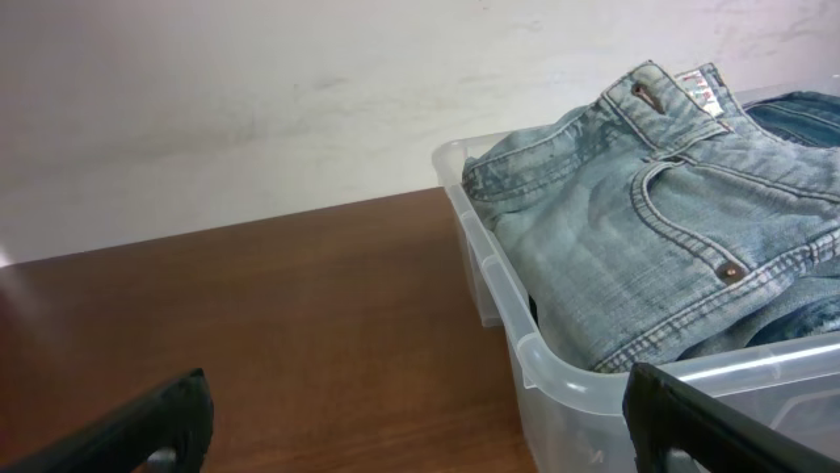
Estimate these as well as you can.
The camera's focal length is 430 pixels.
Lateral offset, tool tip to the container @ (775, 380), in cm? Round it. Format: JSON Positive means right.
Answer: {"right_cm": 11}
